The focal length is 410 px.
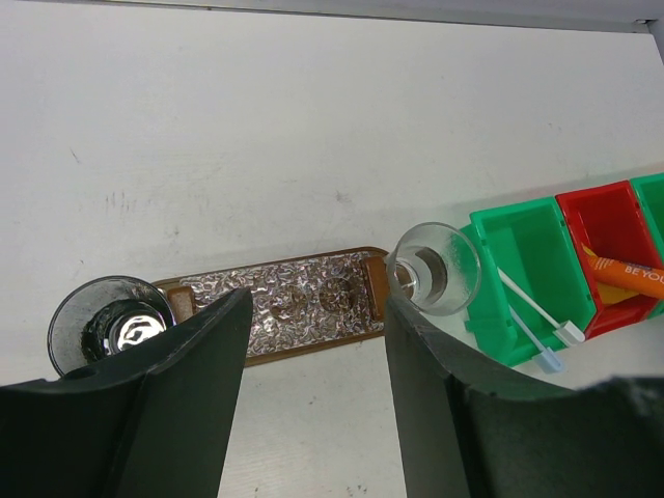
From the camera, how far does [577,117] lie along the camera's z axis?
0.619 meters

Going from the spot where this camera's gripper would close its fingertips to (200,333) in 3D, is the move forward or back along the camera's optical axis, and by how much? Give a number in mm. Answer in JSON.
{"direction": "back", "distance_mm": 49}

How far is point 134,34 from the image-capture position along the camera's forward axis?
475 millimetres

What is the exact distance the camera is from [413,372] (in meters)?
0.095

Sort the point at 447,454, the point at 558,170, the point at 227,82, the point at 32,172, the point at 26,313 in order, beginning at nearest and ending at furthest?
the point at 447,454, the point at 26,313, the point at 32,172, the point at 227,82, the point at 558,170

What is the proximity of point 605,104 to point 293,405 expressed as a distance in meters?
0.655

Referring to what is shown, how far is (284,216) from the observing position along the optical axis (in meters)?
0.473

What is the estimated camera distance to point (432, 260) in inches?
16.28

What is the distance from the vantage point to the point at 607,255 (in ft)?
1.802

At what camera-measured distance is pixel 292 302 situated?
36.0cm

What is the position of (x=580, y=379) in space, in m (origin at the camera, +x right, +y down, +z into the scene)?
(0.325, 0.163, 0.522)

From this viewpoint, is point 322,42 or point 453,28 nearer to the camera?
point 322,42

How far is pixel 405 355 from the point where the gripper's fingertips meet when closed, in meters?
0.051

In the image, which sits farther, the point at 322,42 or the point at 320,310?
the point at 322,42

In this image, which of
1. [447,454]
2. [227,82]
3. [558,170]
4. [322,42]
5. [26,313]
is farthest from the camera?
[558,170]

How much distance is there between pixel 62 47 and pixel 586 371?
0.746 m

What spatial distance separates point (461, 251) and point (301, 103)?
278 mm

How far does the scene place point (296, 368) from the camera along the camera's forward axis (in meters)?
0.440

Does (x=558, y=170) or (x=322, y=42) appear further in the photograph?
(x=558, y=170)

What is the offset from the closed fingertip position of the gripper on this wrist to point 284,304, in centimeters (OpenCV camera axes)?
(-3.4, 2.8, 20.9)

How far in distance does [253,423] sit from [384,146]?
0.362 metres

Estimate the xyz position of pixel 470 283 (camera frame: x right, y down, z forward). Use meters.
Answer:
(0.126, 0.027, 0.364)

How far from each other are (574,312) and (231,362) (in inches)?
18.47

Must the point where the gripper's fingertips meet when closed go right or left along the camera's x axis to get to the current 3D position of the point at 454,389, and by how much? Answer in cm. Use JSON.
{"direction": "right", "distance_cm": 2.5}

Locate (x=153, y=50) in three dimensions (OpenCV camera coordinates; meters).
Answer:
(-0.209, -0.240, 0.477)

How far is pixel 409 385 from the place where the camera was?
99 mm

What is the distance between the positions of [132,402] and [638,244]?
1.997ft
